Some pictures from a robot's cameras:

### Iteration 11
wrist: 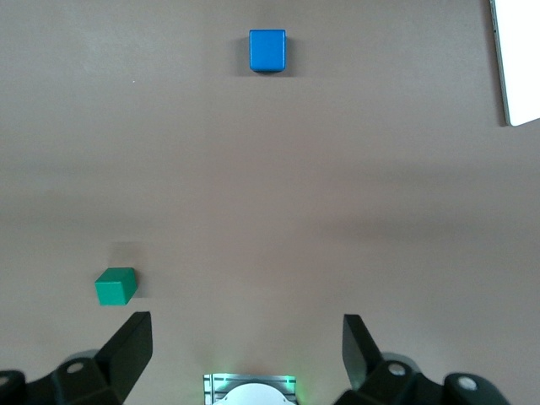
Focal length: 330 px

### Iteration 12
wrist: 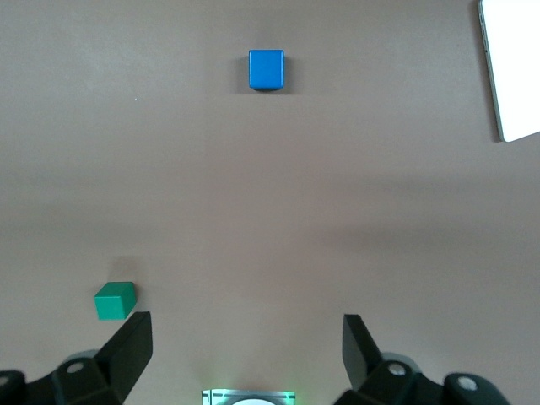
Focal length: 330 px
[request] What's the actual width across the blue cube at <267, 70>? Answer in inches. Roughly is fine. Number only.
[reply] 2
